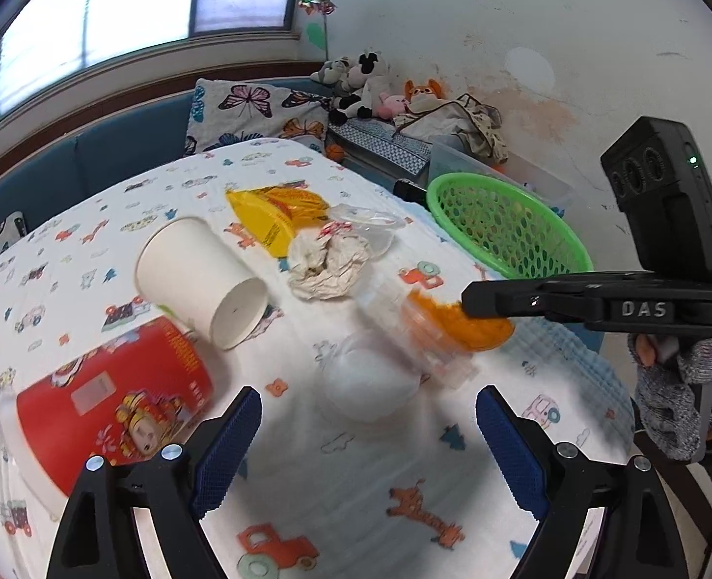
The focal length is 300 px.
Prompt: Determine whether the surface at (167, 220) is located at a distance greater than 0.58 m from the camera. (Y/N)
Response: N

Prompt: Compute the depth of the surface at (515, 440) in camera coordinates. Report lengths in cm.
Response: I'd say 7.3 cm.

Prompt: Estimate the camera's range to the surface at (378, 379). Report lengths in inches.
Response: Approximately 7.4 in.

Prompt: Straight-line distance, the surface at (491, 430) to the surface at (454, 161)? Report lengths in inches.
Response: Around 33.5 in.

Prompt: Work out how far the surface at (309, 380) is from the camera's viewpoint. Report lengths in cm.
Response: Looks like 18.4 cm.

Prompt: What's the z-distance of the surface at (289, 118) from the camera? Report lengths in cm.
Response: Looks like 104.8 cm.

